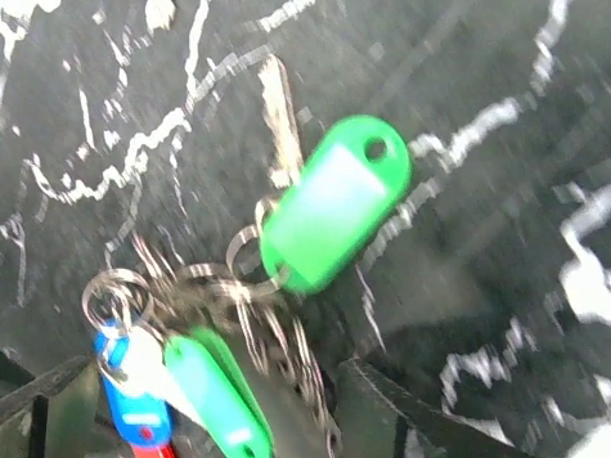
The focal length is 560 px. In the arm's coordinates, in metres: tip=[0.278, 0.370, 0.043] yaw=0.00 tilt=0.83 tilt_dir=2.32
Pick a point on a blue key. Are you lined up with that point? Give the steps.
Blue key: pixel (127, 391)
Going straight down, the gripper lands at: (262, 344)
Error right in the image ~ -0.051 m
Error up in the image ~ -0.026 m
Image right, in the arm's axes = (cos(yaw), sin(yaw)) = (cos(0.00), sin(0.00)) = (1.000, 0.000)
Image up, in the arm's axes = (-sin(yaw), cos(yaw)) = (0.000, 1.000)
Move = error right * image right + error up * image up = -0.051 * (1.000, 0.000) + (-0.026) * (0.000, 1.000) = (-0.051, -0.026) m
Goal = tip + move = (0.278, 0.370) + (-0.051, -0.026) = (0.227, 0.344) m
Length of the move = sqrt((-0.051)**2 + (-0.026)**2) = 0.057 m
Lined up (within 0.02 m)? 0.057 >= 0.02, so no
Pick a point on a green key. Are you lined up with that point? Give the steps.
Green key: pixel (218, 400)
Going straight down, the gripper lands at: (262, 344)
Error right in the image ~ -0.012 m
Error up in the image ~ -0.019 m
Image right, in the arm's axes = (cos(yaw), sin(yaw)) = (cos(0.00), sin(0.00)) = (1.000, 0.000)
Image up, in the arm's axes = (-sin(yaw), cos(yaw)) = (0.000, 1.000)
Move = error right * image right + error up * image up = -0.012 * (1.000, 0.000) + (-0.019) * (0.000, 1.000) = (-0.012, -0.019) m
Goal = tip + move = (0.278, 0.370) + (-0.012, -0.019) = (0.266, 0.351) m
Length of the move = sqrt((-0.012)**2 + (-0.019)**2) = 0.022 m
Lined up (within 0.02 m)? 0.022 >= 0.02, so no
